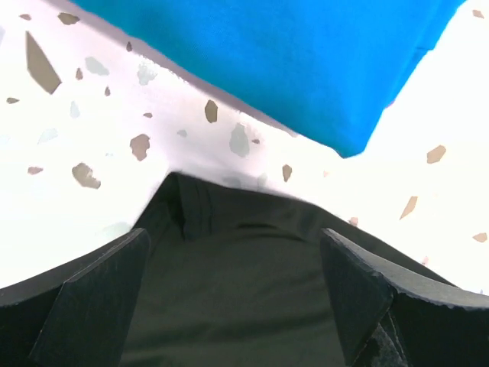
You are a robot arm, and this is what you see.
(1) to bring the folded blue t-shirt at pixel (290, 61) to the black t-shirt at pixel (229, 252), closer to camera or farther from camera?
Solution: Farther.
(2) From what you can see on screen, is the black t-shirt at pixel (229, 252) up or down from the folded blue t-shirt at pixel (290, 61)?
Solution: Down.
(3) Which direction, right or left, takes the gripper closer to the folded blue t-shirt at pixel (290, 61)?
Solution: Right.
